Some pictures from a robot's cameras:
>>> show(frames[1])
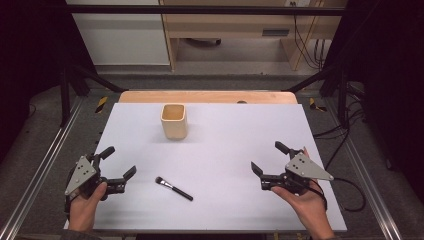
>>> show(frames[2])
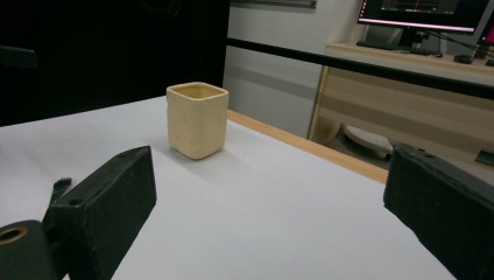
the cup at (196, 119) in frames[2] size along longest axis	14.0cm
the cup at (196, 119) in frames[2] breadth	9.6cm
